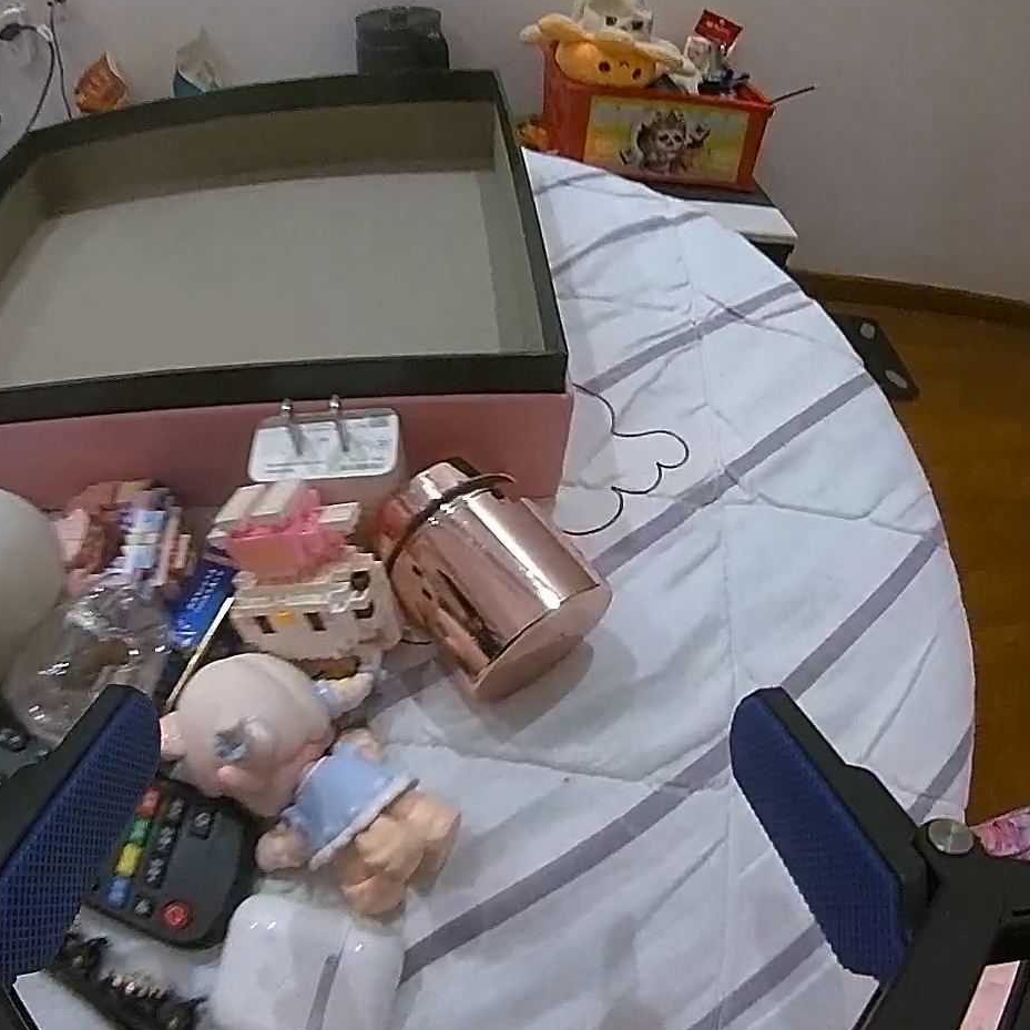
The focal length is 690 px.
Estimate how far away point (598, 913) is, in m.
0.145
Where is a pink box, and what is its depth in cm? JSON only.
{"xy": [231, 438], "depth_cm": 19.3}
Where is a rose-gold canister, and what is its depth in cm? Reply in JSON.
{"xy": [492, 589], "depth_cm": 16.2}
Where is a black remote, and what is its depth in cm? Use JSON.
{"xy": [159, 862], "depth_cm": 14.6}
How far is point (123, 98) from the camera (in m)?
0.917
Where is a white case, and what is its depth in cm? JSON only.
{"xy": [303, 988], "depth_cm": 12.3}
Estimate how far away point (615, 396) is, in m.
0.244
